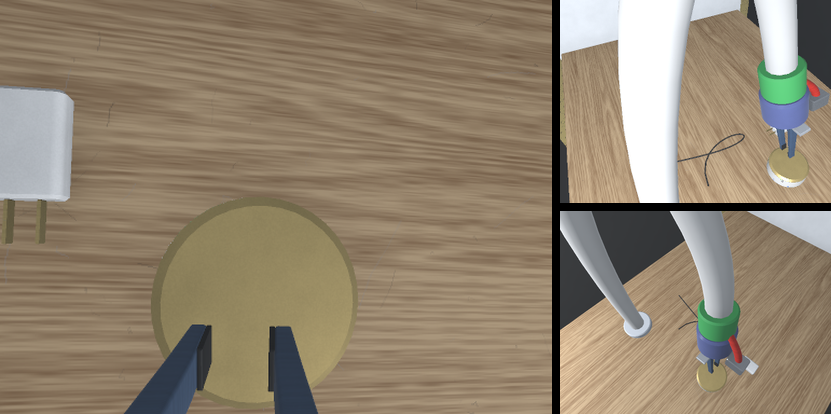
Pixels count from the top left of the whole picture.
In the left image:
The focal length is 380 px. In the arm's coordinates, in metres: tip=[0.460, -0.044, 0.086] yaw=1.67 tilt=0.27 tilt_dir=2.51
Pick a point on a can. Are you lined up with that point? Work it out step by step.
Can: at (254, 290)
Where the gripper would land: (233, 319)
Offset right in the picture: about 0.009 m
Offset up in the picture: about 0.011 m
Picture right, in the arm's axes = (cos(yaw), sin(yaw)) = (cos(1.67), sin(1.67)) = (-0.099, 0.995)
Picture up, in the arm's axes = (-sin(yaw), cos(yaw)) = (-0.995, -0.099)
Move = offset right * picture right + offset up * picture up = 0.009 * (-0.099, 0.995) + 0.011 * (-0.995, -0.099) = (-0.012, 0.008) m
New position = tip + move = (0.460, -0.044) + (-0.012, 0.008) = (0.448, -0.036) m
Distance to move = sqrt((-0.012)^2 + 0.008^2) = 0.014 m
Lined up (within 0.02 m)? 0.014 < 0.02, so yes
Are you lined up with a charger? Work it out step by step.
Charger: at (34, 152)
Where the gripper would land: (233, 319)
Offset right in the picture: about -0.082 m
Offset up in the picture: about 0.065 m
Picture right, in the arm's axes = (cos(yaw), sin(yaw)) = (cos(1.67), sin(1.67)) = (-0.099, 0.995)
Picture up, in the arm's axes = (-sin(yaw), cos(yaw)) = (-0.995, -0.099)
Move = offset right * picture right + offset up * picture up = -0.082 * (-0.099, 0.995) + 0.065 * (-0.995, -0.099) = (-0.057, -0.088) m
New position = tip + move = (0.460, -0.044) + (-0.057, -0.088) = (0.403, -0.132) m
Distance to move = sqrt((-0.057)^2 + (-0.088)^2) = 0.105 m
Lined up (within 0.02 m)? 0.105 >= 0.02, so no
